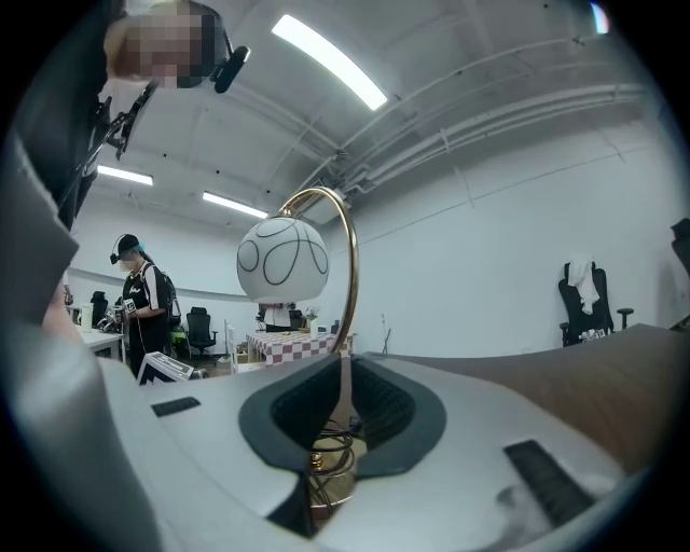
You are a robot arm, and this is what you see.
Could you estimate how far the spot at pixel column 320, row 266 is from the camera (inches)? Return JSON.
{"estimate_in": 8}
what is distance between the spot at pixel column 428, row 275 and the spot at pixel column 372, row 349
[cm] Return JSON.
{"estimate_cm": 135}
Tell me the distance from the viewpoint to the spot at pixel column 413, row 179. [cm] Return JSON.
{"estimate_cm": 213}
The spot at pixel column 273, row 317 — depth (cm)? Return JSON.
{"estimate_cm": 211}
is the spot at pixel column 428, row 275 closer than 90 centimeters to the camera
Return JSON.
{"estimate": false}
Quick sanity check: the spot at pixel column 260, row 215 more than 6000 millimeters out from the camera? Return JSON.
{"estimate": false}
